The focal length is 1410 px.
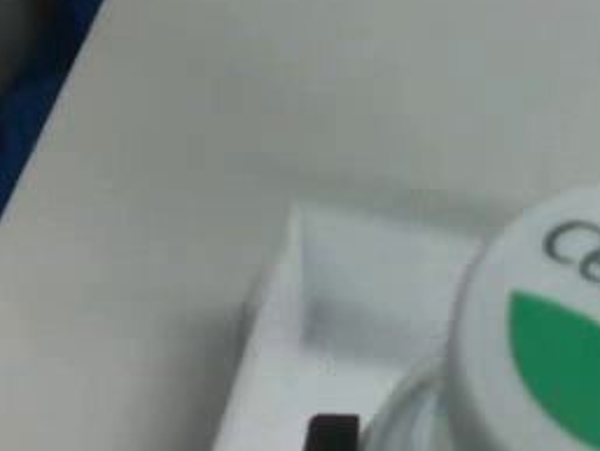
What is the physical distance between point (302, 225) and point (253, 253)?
7.2cm

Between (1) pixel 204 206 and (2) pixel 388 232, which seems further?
(1) pixel 204 206

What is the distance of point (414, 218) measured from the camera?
0.53 metres

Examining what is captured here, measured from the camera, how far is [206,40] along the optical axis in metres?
0.57

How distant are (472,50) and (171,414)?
0.19 meters

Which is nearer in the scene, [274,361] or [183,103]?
[274,361]

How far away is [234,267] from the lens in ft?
1.73

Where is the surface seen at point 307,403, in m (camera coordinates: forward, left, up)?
(0.500, -0.002, -0.063)

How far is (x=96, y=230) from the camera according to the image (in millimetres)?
539

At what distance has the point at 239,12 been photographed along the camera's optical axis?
0.58 m

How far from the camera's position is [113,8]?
1.912 ft

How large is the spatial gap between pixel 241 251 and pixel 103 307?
0.06 m

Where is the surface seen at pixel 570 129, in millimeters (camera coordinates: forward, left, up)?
(542, -104, 37)

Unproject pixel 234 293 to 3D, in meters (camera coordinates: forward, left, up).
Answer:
(0.524, 0.024, -0.025)

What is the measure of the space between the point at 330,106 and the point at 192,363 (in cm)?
11.7

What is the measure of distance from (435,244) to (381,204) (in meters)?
0.08

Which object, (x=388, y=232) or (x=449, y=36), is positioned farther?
(x=449, y=36)

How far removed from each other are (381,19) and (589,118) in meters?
0.09

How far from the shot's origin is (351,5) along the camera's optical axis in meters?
0.57

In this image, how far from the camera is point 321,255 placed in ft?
1.55

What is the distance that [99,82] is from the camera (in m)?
0.57
